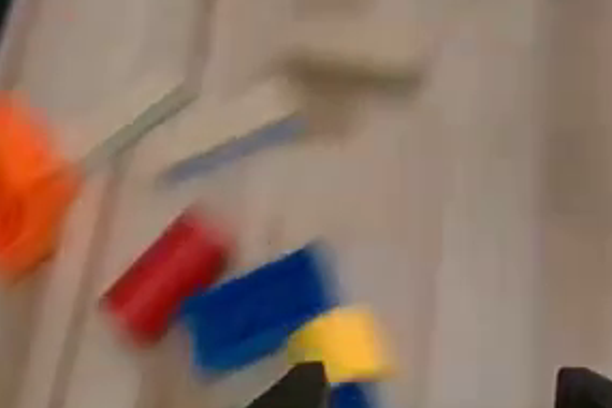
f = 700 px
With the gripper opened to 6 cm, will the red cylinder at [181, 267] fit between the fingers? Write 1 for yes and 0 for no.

1

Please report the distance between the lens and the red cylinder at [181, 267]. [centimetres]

30.3 cm

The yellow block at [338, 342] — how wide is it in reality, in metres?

0.037 m

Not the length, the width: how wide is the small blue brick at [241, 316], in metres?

0.035 m

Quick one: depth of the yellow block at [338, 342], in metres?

0.280 m

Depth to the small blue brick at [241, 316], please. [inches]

11.5 in

